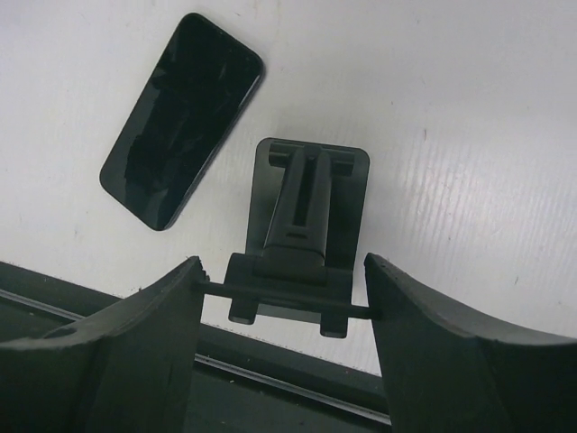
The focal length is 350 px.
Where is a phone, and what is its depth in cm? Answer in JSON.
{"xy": [205, 78], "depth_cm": 24.2}
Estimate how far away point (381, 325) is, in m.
0.121
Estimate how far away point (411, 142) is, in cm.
22.3
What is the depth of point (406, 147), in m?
0.224
